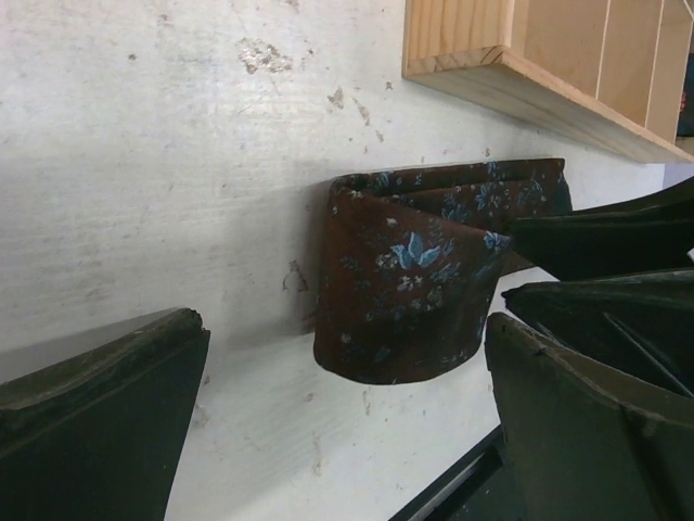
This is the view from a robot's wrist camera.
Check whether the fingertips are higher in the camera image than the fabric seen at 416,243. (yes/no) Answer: No.
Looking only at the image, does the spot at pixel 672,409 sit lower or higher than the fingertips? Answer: Lower.
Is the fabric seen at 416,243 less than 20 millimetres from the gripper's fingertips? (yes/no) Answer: No.
